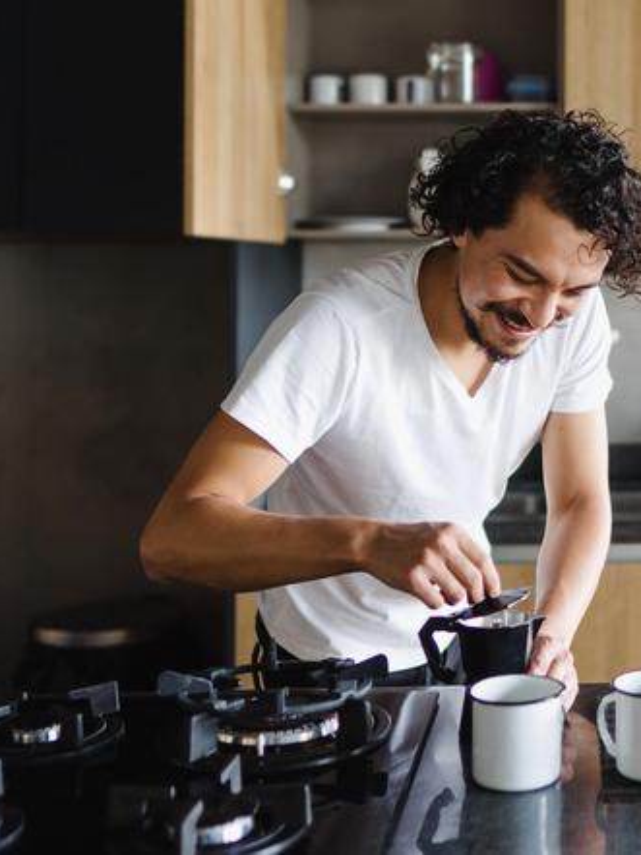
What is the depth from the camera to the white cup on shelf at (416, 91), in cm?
330.5
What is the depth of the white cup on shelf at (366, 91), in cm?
330.1
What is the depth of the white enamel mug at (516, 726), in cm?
124.7
